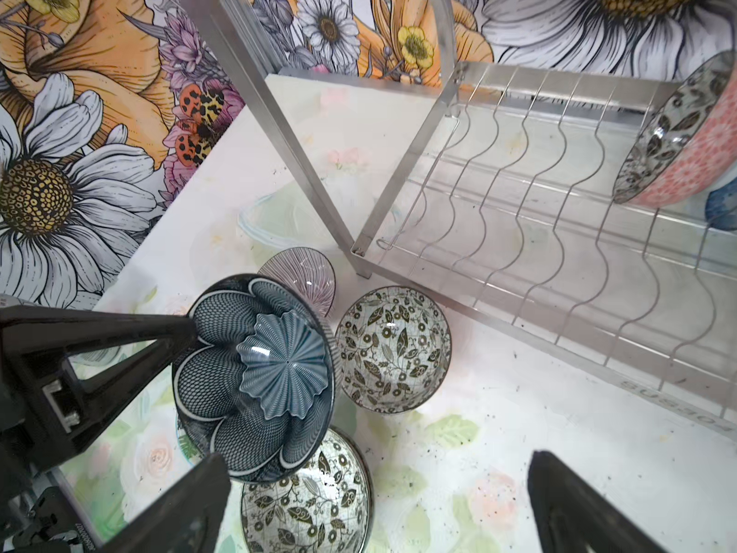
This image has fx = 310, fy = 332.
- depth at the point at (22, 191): 46.9 centimetres.
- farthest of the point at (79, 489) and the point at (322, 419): The point at (79, 489).
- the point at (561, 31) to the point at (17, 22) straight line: 67.2 centimetres.
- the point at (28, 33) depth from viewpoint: 43.3 centimetres.
